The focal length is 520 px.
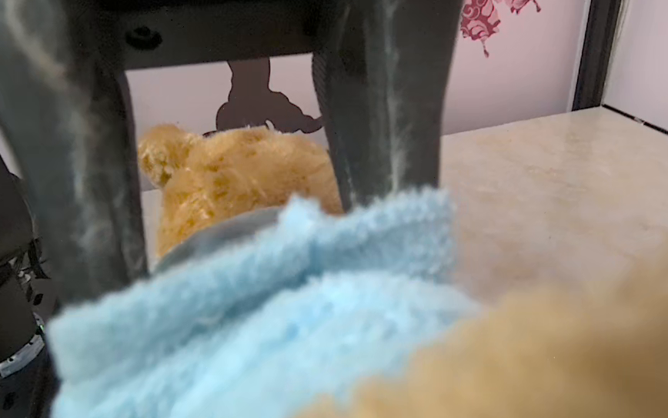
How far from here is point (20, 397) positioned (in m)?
0.34

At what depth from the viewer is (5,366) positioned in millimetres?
357

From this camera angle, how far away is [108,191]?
63mm

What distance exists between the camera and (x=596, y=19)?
768 millimetres

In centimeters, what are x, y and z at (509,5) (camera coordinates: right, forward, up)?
(24.7, 73.9, 26.6)

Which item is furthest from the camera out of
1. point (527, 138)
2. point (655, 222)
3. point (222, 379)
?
point (527, 138)

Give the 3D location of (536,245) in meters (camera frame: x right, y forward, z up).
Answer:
(0.188, 0.478, -0.032)

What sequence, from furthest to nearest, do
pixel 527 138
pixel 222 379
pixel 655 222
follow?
1. pixel 527 138
2. pixel 655 222
3. pixel 222 379

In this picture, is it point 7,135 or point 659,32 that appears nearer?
point 7,135

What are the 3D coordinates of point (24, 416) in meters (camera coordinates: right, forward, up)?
(-0.200, 0.330, -0.126)

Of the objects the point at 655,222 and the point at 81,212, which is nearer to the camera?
the point at 81,212

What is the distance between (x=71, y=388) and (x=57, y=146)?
2.7 cm

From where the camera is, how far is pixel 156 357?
0.200 ft

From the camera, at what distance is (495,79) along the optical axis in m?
0.78

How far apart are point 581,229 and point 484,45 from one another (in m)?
0.35

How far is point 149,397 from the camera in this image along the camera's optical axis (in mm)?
59

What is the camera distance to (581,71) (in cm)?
80.8

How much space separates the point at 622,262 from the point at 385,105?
1.495ft

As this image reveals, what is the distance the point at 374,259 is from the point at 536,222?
19.13 inches

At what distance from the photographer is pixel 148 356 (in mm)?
61

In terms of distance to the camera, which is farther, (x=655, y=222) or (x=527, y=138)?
(x=527, y=138)

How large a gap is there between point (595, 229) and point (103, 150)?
512mm
